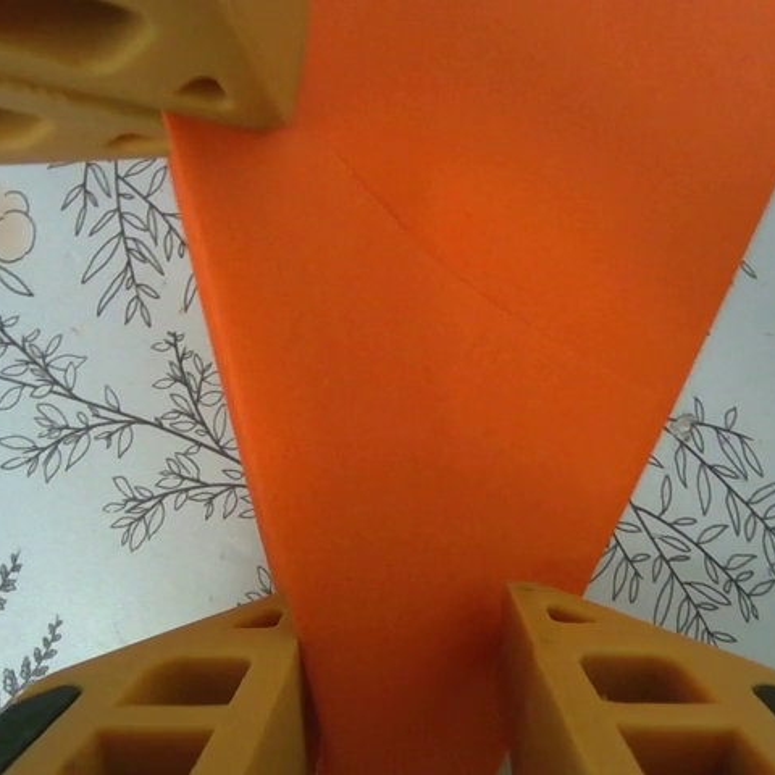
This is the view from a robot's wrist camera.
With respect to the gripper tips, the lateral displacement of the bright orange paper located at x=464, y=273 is 0.3 in to the right.
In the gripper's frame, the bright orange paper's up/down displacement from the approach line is 1.8 in up.
